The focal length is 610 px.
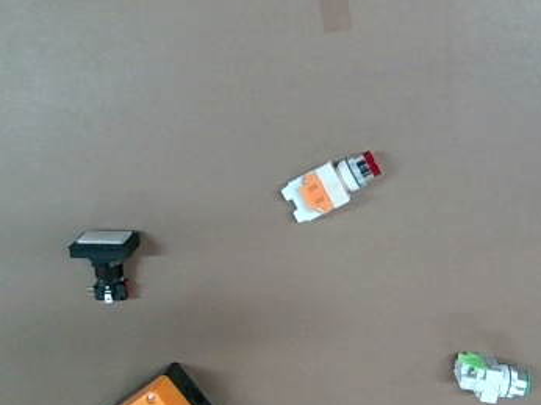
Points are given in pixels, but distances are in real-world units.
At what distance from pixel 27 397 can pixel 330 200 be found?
34.8 centimetres

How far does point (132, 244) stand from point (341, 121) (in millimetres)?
209

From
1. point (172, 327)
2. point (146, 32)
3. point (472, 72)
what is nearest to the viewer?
point (472, 72)

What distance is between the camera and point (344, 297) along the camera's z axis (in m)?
0.542

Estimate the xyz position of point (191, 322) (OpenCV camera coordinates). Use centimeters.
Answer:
(-7.0, 11.0, 56.7)

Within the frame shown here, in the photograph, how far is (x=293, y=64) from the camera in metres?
0.517

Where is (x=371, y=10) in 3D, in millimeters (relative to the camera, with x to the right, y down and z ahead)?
(85, -161, 500)

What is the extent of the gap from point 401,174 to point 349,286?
0.111 metres

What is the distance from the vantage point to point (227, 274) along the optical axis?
0.555m

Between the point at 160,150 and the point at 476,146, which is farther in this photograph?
the point at 160,150

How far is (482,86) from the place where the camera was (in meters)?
0.495

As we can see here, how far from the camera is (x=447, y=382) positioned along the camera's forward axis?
540 millimetres

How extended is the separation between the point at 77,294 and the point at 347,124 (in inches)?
11.44

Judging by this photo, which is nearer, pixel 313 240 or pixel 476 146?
pixel 476 146

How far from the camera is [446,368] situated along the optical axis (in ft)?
1.767

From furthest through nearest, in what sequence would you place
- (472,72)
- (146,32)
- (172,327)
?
1. (172,327)
2. (146,32)
3. (472,72)

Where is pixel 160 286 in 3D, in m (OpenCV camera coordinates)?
(-0.098, 0.077, 0.566)

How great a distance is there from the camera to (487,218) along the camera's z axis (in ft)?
1.680

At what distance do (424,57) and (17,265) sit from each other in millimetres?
407

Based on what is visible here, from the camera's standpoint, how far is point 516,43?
0.486 meters

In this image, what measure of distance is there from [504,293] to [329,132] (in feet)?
0.696

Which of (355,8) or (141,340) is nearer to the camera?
(355,8)

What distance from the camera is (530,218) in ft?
1.660
